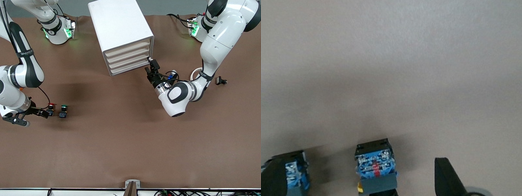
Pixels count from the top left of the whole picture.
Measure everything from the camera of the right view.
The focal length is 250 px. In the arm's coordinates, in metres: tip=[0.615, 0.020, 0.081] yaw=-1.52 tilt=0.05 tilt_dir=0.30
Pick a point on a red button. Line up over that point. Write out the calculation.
Red button: at (377, 183)
Where the gripper would land: (366, 125)
Offset right in the image ≈ 0.011 m
Offset up in the image ≈ -0.044 m
Image right, in the arm's axes = (cos(yaw), sin(yaw)) = (cos(-1.52), sin(-1.52)) = (0.051, -0.999)
Image up, in the arm's axes = (-sin(yaw), cos(yaw)) = (0.999, 0.051)
Move = offset right · image right + offset up · image up = 0.011 · (0.051, -0.999) + (-0.044) · (0.999, 0.051) = (-0.043, -0.013) m
New position = tip + move = (0.615, 0.020) + (-0.043, -0.013) = (0.572, 0.007) m
Distance to move = √((-0.043)² + (-0.013)²) = 0.045 m
Already lined up (within 0.02 m)? 0.045 ≥ 0.02, so no
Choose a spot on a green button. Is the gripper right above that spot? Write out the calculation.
Green button: at (293, 191)
Where the gripper would land: (366, 125)
Offset right in the image ≈ -0.065 m
Offset up in the image ≈ -0.052 m
Image right, in the arm's axes = (cos(yaw), sin(yaw)) = (cos(-1.52), sin(-1.52)) = (0.051, -0.999)
Image up, in the arm's axes = (-sin(yaw), cos(yaw)) = (0.999, 0.051)
Move = offset right · image right + offset up · image up = -0.065 · (0.051, -0.999) + (-0.052) · (0.999, 0.051) = (-0.055, 0.062) m
New position = tip + move = (0.615, 0.020) + (-0.055, 0.062) = (0.560, 0.082) m
Distance to move = √((-0.055)² + 0.062²) = 0.083 m
Lined up (within 0.02 m)? 0.083 ≥ 0.02, so no
